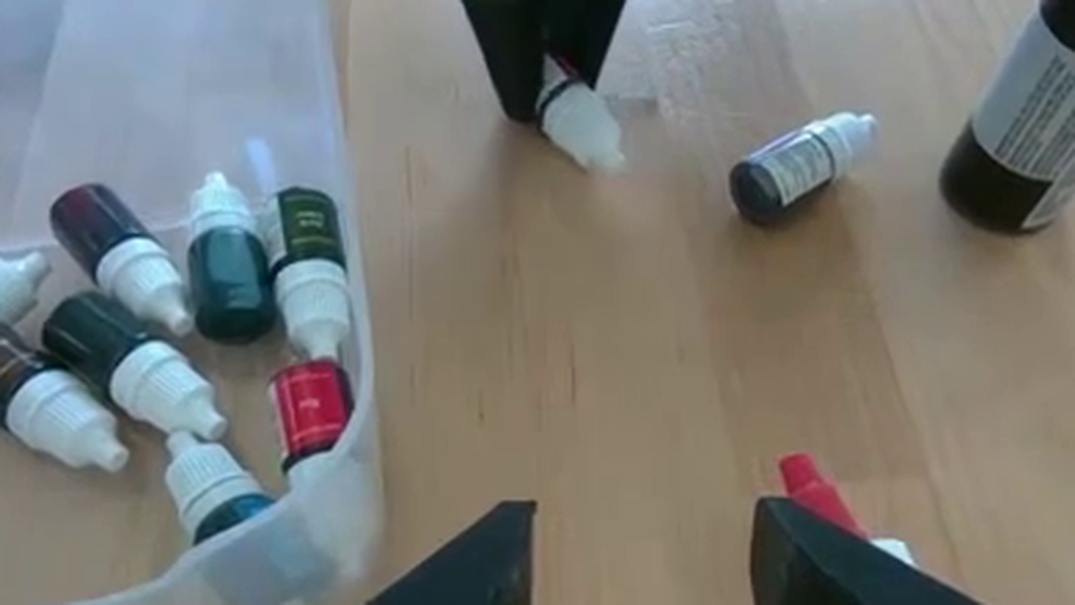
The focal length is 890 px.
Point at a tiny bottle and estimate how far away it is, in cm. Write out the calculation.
Position in the image: (100, 229)
Endpoints: (100, 285), (156, 236)
Span in the image = sqrt((156 - 100)^2 + (285 - 236)^2) = 74 px
Real span ≈ 1.8 cm
Depth = focal length * real span / span in the image = 890 * 1.8 / 74 = 21.6 cm
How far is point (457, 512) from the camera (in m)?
0.205
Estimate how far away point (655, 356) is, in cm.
22.8
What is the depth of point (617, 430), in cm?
21.7
